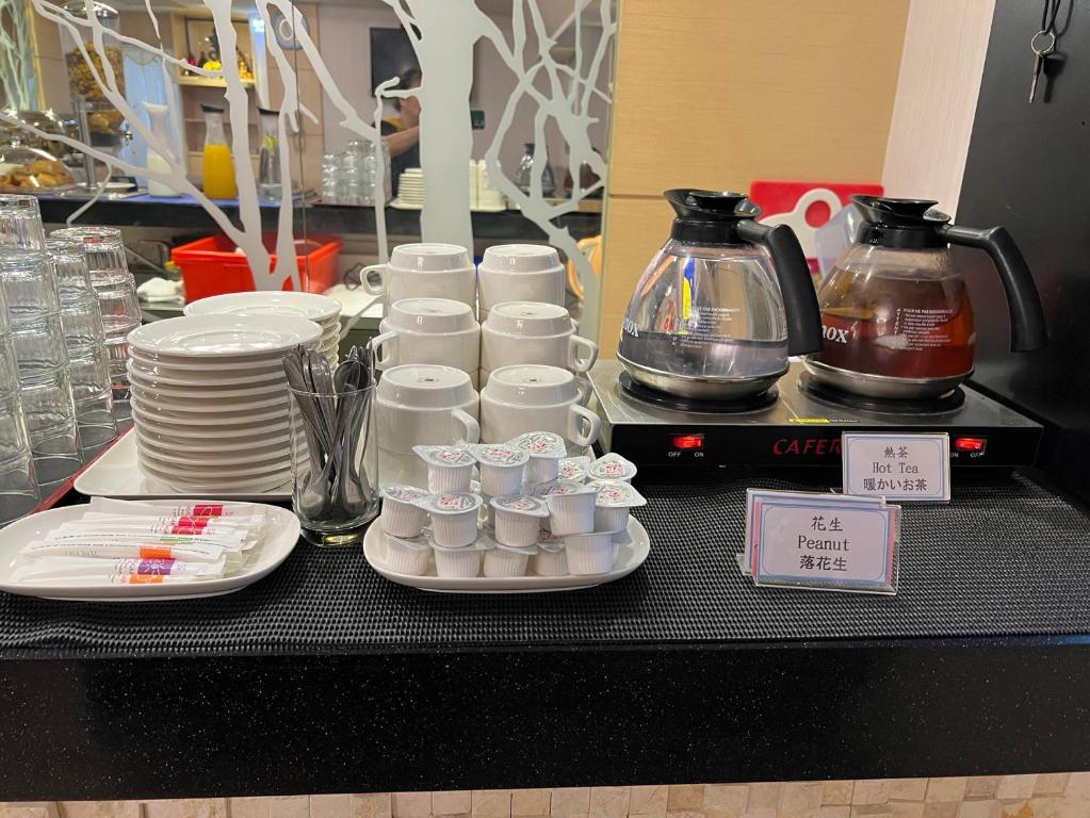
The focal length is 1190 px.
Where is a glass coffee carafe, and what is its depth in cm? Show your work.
Position in the image: (911, 303)
Opposite edges: (807, 366), (1013, 244)
Size in the image = sqrt((1013 - 807)^2 + (366 - 244)^2) = 239 px
Physical size ≈ 21.4 cm
Depth = focal length * physical size / size in the image = 1190 * 21.4 / 239 = 106.6 cm
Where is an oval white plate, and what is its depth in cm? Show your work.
Position in the image: (514, 584)
Opposite edges: (372, 567), (647, 558)
Size in the image = sqrt((647 - 372)^2 + (567 - 558)^2) = 275 px
Physical size ≈ 20.0 cm
Depth = focal length * physical size / size in the image = 1190 * 20.0 / 275 = 86.5 cm
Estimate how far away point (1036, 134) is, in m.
1.110
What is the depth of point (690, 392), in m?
1.050
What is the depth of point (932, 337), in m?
1.051
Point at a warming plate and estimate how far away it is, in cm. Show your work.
Position in the image: (795, 428)
Opposite edges: (602, 422), (1040, 435)
Size in the image = sqrt((1040 - 602)^2 + (435 - 422)^2) = 438 px
Physical size ≈ 38.2 cm
Depth = focal length * physical size / size in the image = 1190 * 38.2 / 438 = 103.8 cm
